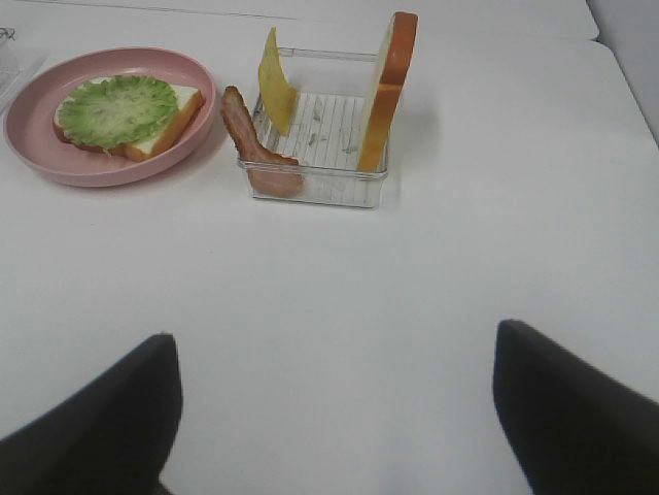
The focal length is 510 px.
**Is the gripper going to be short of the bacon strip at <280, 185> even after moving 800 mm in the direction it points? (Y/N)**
N.

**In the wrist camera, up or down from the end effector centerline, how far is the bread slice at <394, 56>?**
54 mm up.

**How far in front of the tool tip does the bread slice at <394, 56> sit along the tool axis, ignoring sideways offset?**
325 mm.

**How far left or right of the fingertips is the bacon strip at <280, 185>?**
37 mm to the left.

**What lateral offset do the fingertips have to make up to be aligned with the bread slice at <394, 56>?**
58 mm to the right.

